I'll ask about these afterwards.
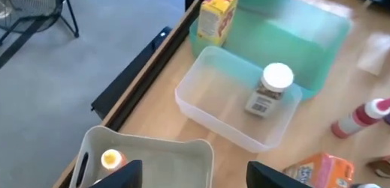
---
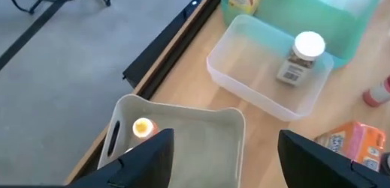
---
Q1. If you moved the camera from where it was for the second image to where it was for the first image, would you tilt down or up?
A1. up

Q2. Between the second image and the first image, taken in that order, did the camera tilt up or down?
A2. up

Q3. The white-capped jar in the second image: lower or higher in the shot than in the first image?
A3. higher

